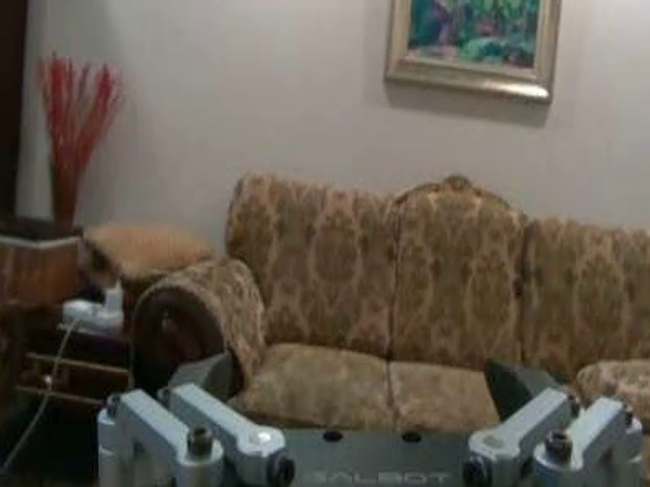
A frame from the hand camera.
Q1. Verify: the surface at x=10, y=310 has smaller depth from the camera than the surface at x=410, y=114. Write 1 for yes and 0 for no.
A1. 1

Q2. So how far away from us is the surface at x=273, y=112 in this picture?
A2. 2.63m

Q3. Give me the range from the camera to the surface at x=599, y=73.
A3. 2.53m

Q4. In the actual world, the surface at x=10, y=310 is how far from the surface at x=273, y=112?
A4. 1.46m

Q5. Estimate the distance from the camera to the surface at x=153, y=232.
A5. 2.32m

Q6. Can you measure the surface at x=153, y=232 to the surface at x=599, y=73?
A6. 2.17m

Q7. What depth would a depth sensor at the camera report for the surface at x=320, y=216?
A7. 2.34m

